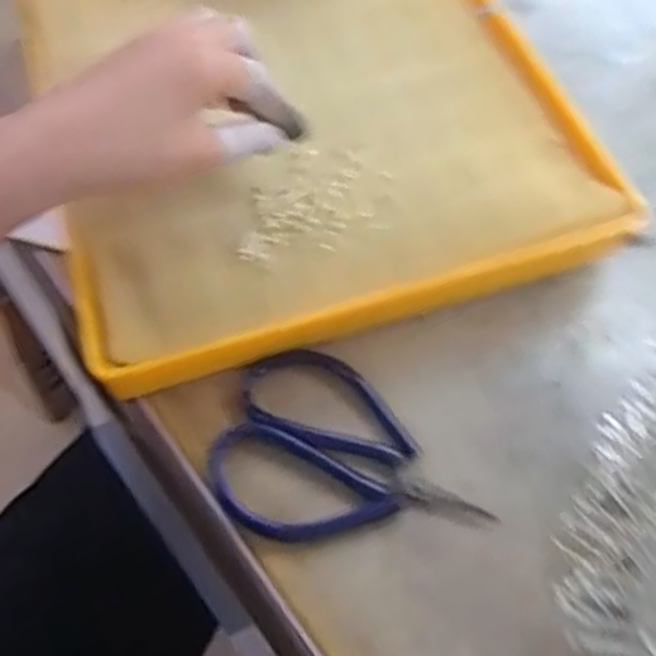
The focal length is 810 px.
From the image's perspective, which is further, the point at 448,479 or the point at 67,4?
the point at 67,4

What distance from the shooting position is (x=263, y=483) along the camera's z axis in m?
0.359

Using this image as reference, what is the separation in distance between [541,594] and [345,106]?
250mm

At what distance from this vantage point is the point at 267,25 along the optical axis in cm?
45.3

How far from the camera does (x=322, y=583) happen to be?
1.135ft

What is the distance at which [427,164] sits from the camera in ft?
1.379

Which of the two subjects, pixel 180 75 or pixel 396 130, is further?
pixel 396 130

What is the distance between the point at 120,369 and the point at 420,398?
138mm

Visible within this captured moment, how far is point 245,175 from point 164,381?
0.365 ft

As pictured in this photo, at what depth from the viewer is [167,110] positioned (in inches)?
12.51

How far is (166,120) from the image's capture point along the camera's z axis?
319mm

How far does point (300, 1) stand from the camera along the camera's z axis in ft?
1.521

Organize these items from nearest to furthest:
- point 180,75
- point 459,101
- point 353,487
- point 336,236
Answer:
1. point 180,75
2. point 353,487
3. point 336,236
4. point 459,101

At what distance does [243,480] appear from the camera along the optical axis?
358 millimetres

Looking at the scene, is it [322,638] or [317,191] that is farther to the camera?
[317,191]

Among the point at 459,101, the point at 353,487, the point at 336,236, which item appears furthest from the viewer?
the point at 459,101

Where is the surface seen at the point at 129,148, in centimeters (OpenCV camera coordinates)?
(-8.1, -7.4, 32.1)

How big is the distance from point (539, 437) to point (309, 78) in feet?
0.724

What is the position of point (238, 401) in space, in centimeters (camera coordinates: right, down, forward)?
(-4.2, 3.2, 38.5)

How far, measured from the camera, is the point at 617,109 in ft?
1.658

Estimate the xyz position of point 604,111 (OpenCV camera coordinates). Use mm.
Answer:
(176, -138, 506)

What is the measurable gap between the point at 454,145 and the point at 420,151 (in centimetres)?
1.9

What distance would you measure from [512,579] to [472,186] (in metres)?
0.182
